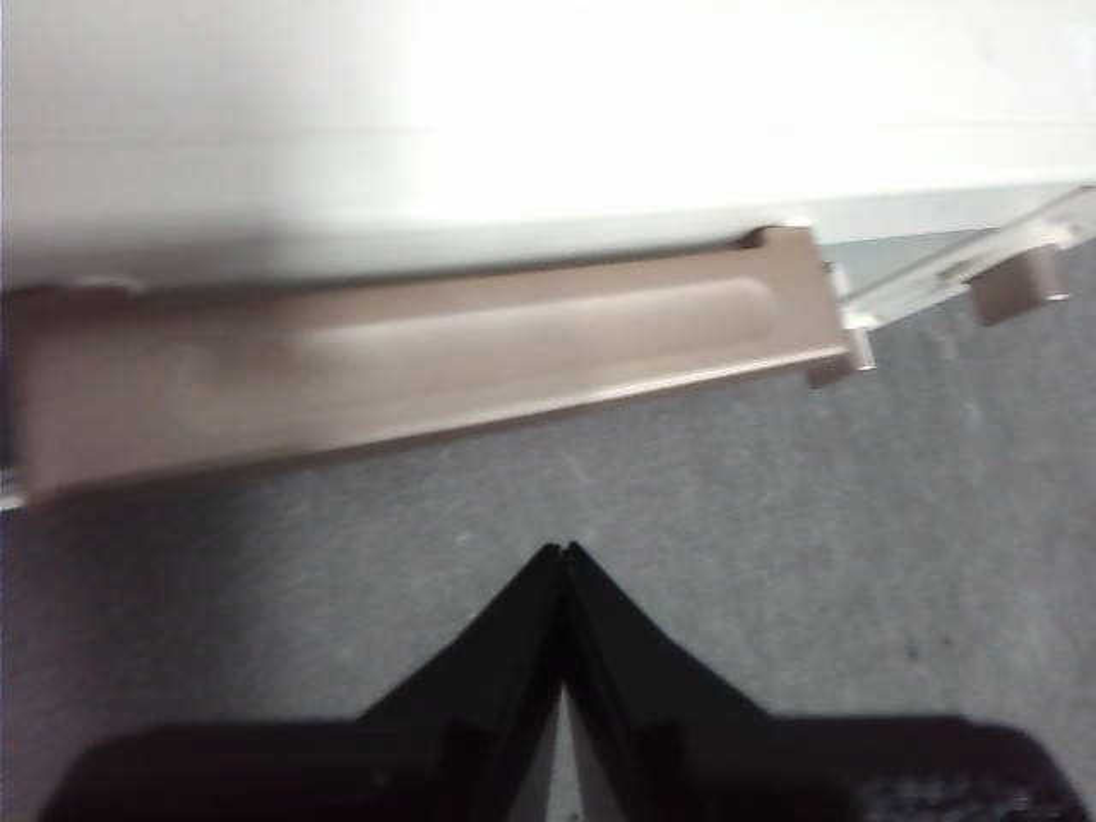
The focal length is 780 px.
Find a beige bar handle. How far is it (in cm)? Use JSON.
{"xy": [131, 386], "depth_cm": 9.5}
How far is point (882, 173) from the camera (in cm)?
13.6
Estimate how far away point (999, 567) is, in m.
0.417
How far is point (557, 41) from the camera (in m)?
0.114
